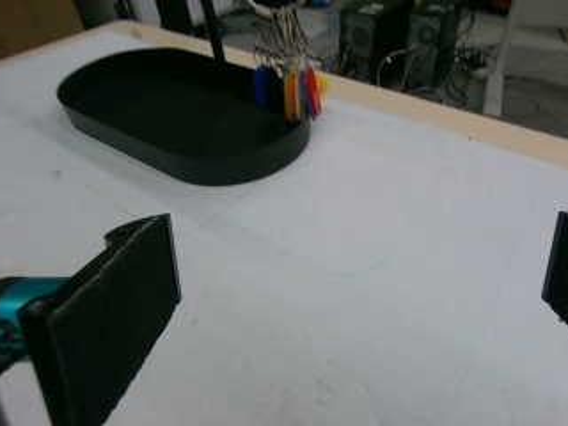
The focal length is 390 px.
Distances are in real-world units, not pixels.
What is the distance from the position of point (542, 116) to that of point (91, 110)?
5.722ft

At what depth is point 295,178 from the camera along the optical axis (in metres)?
0.334

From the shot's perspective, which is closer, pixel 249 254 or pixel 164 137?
pixel 249 254

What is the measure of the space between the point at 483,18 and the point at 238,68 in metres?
2.551

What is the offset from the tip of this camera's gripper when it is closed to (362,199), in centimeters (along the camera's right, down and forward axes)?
(4.5, -1.7, 19.5)

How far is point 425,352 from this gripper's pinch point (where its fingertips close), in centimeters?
13.8

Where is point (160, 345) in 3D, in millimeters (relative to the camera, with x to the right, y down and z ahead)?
(-71, 77, 233)

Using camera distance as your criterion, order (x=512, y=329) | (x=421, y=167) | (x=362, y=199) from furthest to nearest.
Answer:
1. (x=421, y=167)
2. (x=362, y=199)
3. (x=512, y=329)

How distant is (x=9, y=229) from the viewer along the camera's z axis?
0.320 metres

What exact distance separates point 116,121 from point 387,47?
60.50 inches

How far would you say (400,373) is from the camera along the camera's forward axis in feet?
0.671

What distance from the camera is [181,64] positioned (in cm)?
49.0

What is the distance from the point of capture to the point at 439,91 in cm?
175.3

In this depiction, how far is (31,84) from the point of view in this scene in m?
0.519

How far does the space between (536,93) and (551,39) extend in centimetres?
70.0

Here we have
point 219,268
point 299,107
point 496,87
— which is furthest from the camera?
point 496,87

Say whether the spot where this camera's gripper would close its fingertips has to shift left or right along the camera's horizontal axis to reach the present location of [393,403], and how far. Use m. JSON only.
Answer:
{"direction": "right", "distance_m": 0.037}

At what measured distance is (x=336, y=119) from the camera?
1.296 feet

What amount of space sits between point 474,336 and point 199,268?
18.1 cm

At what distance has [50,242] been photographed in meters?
0.305

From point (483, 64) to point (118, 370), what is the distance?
7.199 ft

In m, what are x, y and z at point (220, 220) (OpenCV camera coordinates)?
(-0.048, 0.006, 0.304)

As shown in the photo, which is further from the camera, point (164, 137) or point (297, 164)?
point (164, 137)

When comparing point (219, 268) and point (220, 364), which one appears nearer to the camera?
point (220, 364)

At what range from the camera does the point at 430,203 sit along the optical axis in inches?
11.62

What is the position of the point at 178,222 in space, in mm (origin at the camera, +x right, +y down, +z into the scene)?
(-81, 8, 308)

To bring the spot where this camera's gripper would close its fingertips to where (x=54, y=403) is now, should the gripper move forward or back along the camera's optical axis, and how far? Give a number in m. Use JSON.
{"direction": "back", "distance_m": 0.053}
